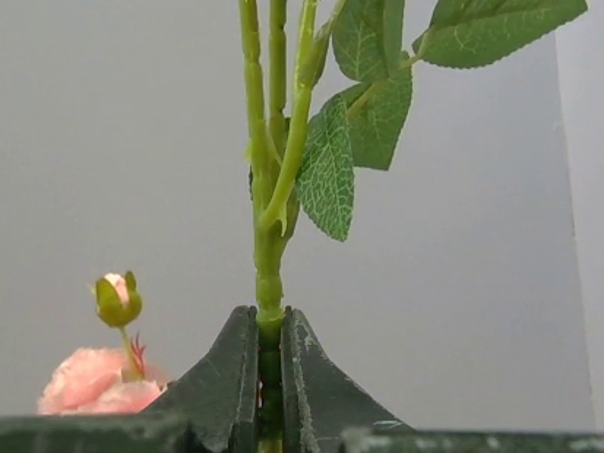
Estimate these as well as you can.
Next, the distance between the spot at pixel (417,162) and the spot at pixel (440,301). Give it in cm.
13.1
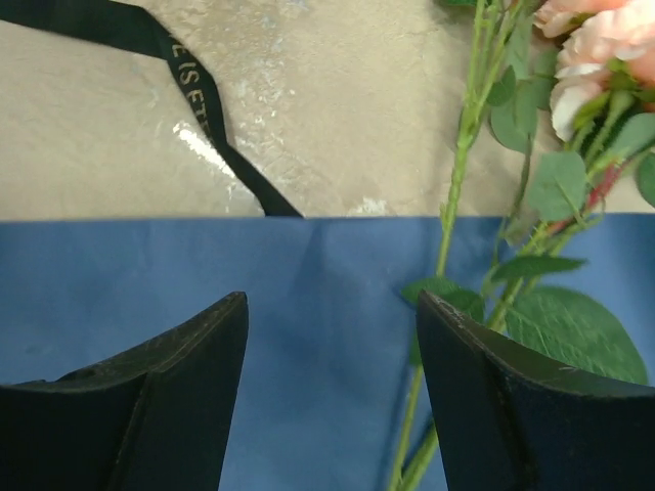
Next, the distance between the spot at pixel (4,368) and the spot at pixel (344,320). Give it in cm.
18.0
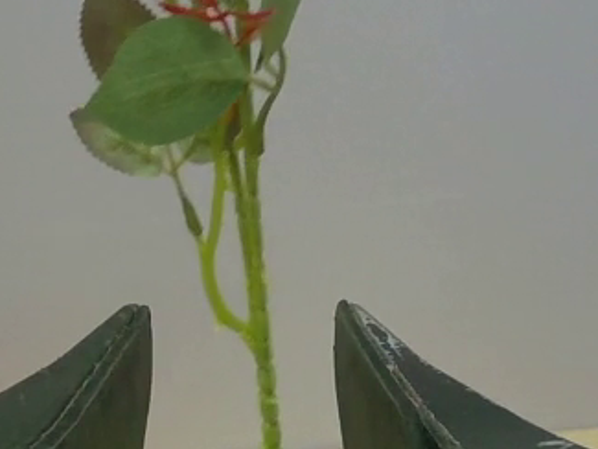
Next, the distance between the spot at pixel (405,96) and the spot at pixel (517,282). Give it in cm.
18.2
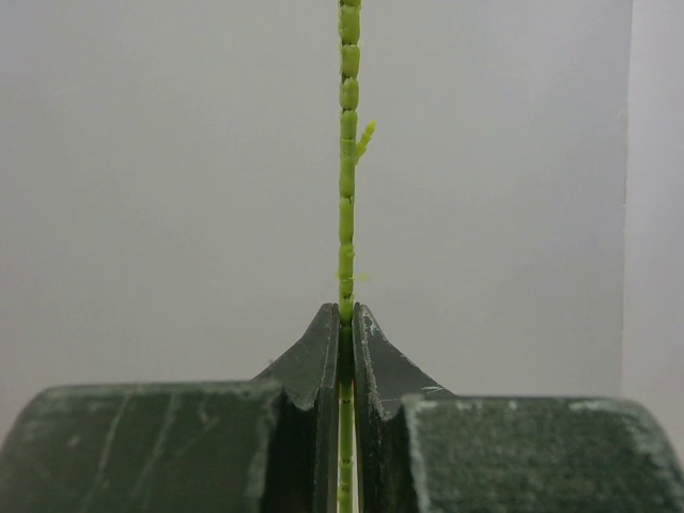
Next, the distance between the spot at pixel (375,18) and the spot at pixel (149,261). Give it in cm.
34.8
